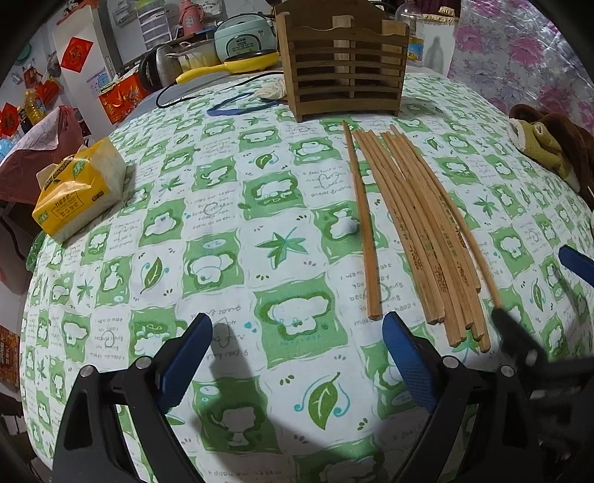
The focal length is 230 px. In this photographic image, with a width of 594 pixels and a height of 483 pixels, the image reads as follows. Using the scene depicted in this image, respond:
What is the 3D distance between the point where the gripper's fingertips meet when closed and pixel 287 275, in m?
0.02

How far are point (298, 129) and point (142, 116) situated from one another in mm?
431

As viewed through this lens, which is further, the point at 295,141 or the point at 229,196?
the point at 295,141

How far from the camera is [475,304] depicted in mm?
108

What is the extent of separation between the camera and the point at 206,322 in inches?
4.17

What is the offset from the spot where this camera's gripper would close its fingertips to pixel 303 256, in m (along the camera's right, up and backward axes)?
(0.004, 0.032, -0.010)

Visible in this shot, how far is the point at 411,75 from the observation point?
37.4cm

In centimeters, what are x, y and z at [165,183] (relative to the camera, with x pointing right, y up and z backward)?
(-13.3, 7.0, -19.5)

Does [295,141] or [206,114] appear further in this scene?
[206,114]

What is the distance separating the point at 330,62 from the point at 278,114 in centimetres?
9.7

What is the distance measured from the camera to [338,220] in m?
0.15

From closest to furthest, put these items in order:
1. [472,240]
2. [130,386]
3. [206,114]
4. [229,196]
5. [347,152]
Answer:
[130,386]
[472,240]
[229,196]
[347,152]
[206,114]

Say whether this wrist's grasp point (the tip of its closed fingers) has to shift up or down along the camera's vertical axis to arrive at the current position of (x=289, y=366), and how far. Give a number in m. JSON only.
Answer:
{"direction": "down", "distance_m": 0.023}

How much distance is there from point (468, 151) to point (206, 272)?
30.1 cm

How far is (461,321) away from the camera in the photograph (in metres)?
0.10

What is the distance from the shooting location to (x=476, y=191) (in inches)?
6.39

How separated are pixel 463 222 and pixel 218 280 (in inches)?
7.20

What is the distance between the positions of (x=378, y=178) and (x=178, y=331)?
0.595 feet

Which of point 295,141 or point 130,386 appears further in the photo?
point 295,141

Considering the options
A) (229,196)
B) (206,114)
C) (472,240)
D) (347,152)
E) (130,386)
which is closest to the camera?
(130,386)

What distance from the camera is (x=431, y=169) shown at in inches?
7.09

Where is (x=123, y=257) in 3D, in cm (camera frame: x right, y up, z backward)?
(-14.6, -0.3, -15.0)

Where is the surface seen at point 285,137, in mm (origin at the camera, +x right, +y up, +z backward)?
(-13, 120, -216)

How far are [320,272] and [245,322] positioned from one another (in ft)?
0.17

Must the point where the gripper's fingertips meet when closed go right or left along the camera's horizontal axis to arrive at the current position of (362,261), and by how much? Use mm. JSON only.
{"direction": "right", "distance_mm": 39}

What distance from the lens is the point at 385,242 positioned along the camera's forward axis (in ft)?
0.47

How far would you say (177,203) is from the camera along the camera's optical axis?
0.17 meters
